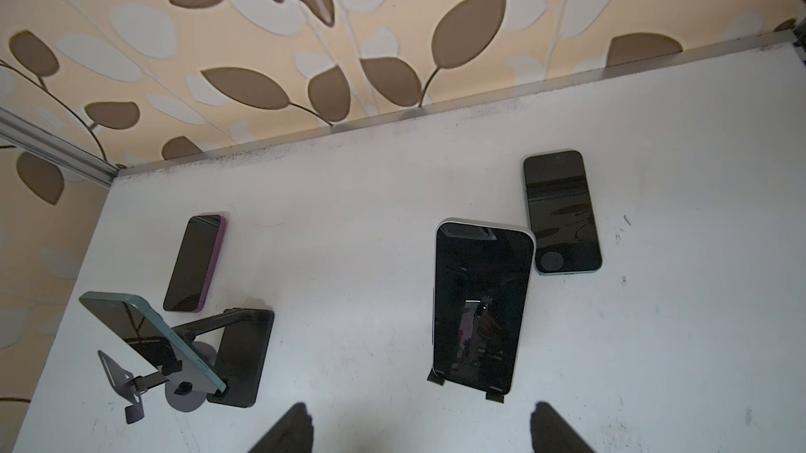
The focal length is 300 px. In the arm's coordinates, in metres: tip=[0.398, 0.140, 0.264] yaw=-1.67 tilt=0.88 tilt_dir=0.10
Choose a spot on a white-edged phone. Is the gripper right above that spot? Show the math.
White-edged phone: at (483, 309)
Going straight down, the gripper lands at: (475, 394)
Gap right in the picture ≈ 0.018 m
Gap up in the picture ≈ 0.062 m
Picture right, in the arm's axes = (cos(yaw), sin(yaw)) = (cos(-1.67), sin(-1.67)) = (-0.099, -0.995)
Picture up, in the arm's axes = (-sin(yaw), cos(yaw)) = (0.995, -0.099)
Move = gap right · picture right + gap up · picture up = 0.018 · (-0.099, -0.995) + 0.062 · (0.995, -0.099) = (0.060, -0.024) m
New position = tip + move = (0.398, 0.140) + (0.060, -0.024) = (0.458, 0.116) m
Length of the move = √(0.060² + (-0.024)²) = 0.065 m
Lined up (within 0.02 m)? 0.065 ≥ 0.02, so no
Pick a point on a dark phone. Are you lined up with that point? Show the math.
Dark phone: at (561, 212)
Going straight down, the gripper lands at: (475, 394)
Gap right in the picture ≈ 0.116 m
Gap up in the picture ≈ 0.189 m
Picture right, in the arm's axes = (cos(yaw), sin(yaw)) = (cos(-1.67), sin(-1.67)) = (-0.099, -0.995)
Picture up, in the arm's axes = (-sin(yaw), cos(yaw)) = (0.995, -0.099)
Move = gap right · picture right + gap up · picture up = 0.116 · (-0.099, -0.995) + 0.189 · (0.995, -0.099) = (0.177, -0.134) m
New position = tip + move = (0.398, 0.140) + (0.177, -0.134) = (0.575, 0.006) m
Length of the move = √(0.177² + (-0.134)²) = 0.222 m
Lined up (within 0.02 m)? 0.222 ≥ 0.02, so no
